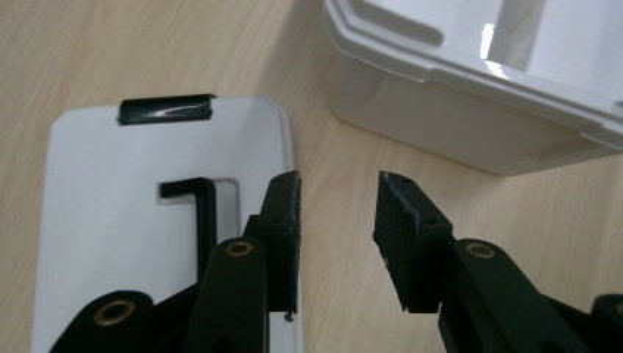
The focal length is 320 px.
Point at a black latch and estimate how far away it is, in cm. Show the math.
Position in the image: (165, 109)
Edge pixels: (119, 112), (211, 106)
Size in pixels = √((211 − 119)² + (112 − 106)²) = 92 px
True size ≈ 6.9 cm
Depth = focal length × true size / size in pixels = 320 × 6.9 / 92 = 24.0 cm
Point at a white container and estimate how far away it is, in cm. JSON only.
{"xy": [469, 94], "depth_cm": 14.9}
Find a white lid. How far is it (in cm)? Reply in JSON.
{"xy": [140, 221], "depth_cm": 22.2}
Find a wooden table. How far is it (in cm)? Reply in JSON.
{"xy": [110, 50], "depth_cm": 27.6}
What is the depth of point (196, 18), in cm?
28.1
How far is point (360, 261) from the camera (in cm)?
24.6
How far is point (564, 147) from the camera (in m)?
0.166
